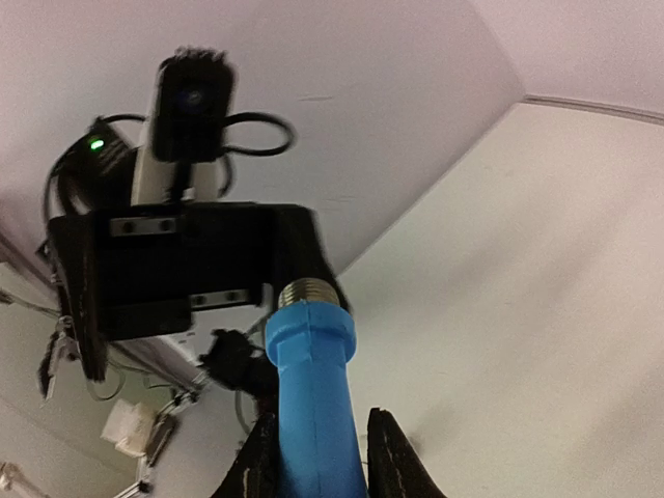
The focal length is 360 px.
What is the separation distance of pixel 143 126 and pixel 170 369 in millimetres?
551

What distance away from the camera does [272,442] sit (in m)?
0.075

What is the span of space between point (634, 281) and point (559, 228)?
12.9 cm

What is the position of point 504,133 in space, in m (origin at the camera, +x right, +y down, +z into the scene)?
(0.337, -0.217, 0.587)

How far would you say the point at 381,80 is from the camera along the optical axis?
64.2 cm

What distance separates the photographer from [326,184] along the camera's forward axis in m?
0.693

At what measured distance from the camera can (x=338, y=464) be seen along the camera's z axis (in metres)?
0.066

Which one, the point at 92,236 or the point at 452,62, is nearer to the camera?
the point at 92,236

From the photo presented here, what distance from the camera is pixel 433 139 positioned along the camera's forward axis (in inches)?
28.35

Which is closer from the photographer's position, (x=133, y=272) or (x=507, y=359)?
(x=133, y=272)

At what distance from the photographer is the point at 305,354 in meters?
0.087

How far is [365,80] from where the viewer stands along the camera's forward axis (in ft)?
2.083

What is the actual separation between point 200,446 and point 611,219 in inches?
30.23

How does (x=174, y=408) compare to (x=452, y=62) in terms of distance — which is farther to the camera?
(x=174, y=408)

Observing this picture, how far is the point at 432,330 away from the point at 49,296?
0.756 metres

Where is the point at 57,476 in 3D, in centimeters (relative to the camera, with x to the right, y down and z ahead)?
(-132.5, 112.8, 117.3)

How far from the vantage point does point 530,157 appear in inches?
19.78
